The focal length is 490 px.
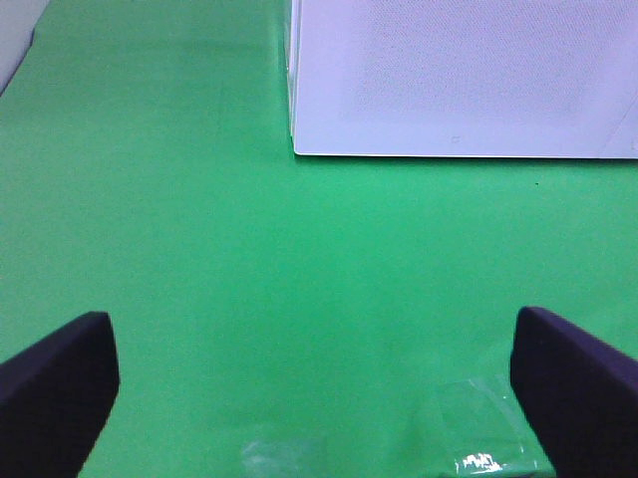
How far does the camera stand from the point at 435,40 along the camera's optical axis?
473 millimetres

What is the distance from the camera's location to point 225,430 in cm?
35.3

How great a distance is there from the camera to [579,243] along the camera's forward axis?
50.1 cm

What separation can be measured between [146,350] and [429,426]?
22.5 centimetres

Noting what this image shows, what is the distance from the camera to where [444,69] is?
0.495m

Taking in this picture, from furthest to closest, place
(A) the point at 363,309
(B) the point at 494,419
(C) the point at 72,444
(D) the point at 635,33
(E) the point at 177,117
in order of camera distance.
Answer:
1. (E) the point at 177,117
2. (D) the point at 635,33
3. (A) the point at 363,309
4. (B) the point at 494,419
5. (C) the point at 72,444

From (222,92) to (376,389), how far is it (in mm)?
434

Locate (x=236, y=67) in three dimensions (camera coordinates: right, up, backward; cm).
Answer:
(-11.3, 21.1, -69.2)

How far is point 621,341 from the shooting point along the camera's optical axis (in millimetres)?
424

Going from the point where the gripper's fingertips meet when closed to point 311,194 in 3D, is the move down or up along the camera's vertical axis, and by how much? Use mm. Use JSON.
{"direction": "up", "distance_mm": 56}

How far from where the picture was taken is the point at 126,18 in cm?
77.0

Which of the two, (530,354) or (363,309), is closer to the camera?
(530,354)

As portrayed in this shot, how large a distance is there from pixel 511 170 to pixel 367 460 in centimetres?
37.2

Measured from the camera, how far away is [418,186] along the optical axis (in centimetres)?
54.4

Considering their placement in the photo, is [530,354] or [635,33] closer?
[530,354]

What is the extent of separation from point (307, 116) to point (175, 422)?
1.030 feet

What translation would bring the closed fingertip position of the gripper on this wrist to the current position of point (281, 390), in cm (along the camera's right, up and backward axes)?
(-2.7, -10.1, -25.5)

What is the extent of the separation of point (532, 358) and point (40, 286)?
426 millimetres

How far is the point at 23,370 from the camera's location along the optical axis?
0.089 metres

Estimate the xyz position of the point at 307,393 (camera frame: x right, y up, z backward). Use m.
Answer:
(-0.007, -0.134, -0.375)

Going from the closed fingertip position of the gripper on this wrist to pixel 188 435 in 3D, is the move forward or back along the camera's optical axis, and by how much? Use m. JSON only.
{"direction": "forward", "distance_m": 0.229}

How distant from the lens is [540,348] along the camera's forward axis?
0.357 feet

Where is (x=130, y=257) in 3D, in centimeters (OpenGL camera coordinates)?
(-17.2, -3.7, -45.3)

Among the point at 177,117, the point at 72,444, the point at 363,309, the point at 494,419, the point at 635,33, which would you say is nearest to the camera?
the point at 72,444

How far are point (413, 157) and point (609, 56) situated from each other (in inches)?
8.61

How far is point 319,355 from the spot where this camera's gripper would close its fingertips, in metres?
0.288

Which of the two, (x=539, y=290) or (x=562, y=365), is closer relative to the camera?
(x=562, y=365)
